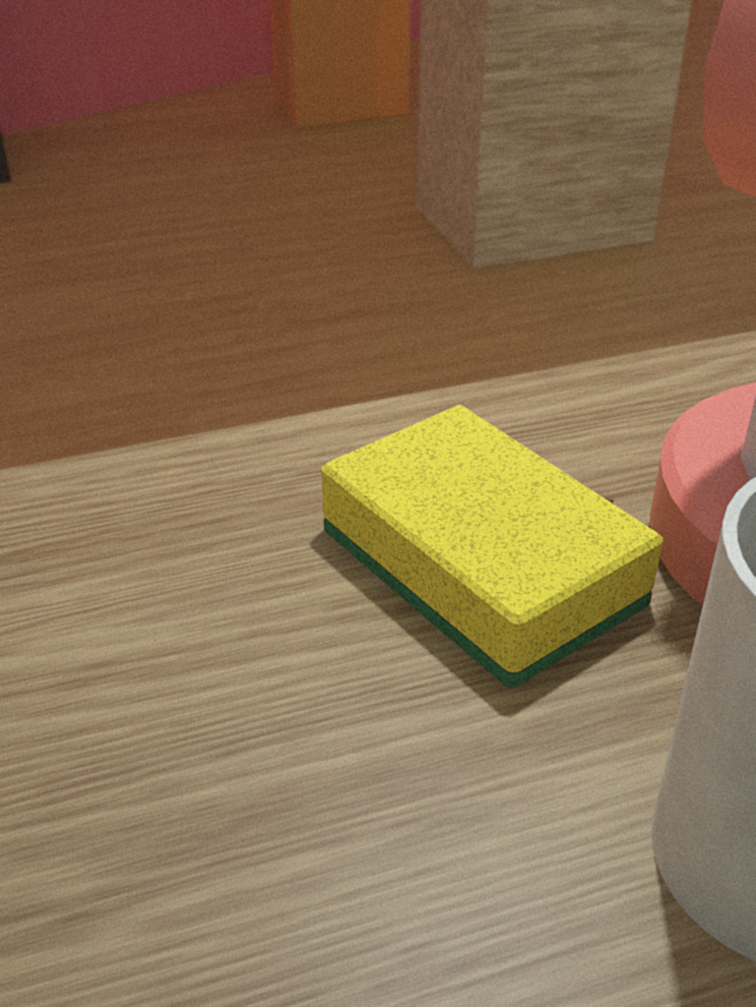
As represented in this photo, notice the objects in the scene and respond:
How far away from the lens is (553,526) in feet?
1.231

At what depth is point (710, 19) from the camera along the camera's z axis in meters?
3.890

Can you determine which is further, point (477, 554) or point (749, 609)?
point (477, 554)

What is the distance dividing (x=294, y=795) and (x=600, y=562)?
12.1 centimetres

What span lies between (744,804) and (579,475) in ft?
0.675

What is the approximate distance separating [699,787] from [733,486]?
0.141m

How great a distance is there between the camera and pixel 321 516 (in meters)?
0.429

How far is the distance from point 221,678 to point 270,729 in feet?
0.090

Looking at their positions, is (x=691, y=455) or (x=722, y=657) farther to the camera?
(x=691, y=455)

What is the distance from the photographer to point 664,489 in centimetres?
39.5

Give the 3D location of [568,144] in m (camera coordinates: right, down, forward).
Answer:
(0.381, -0.720, 2.262)

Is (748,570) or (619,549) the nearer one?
(748,570)

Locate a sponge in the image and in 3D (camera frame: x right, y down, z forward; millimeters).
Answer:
[489,541], at (36, 12, 369)

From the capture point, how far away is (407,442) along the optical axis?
0.414m

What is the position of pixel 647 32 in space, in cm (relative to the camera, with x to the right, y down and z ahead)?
(51.8, -90.7, 217.7)

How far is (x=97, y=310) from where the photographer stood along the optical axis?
222.8cm

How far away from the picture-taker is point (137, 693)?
358 mm

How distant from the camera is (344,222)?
2.556 m
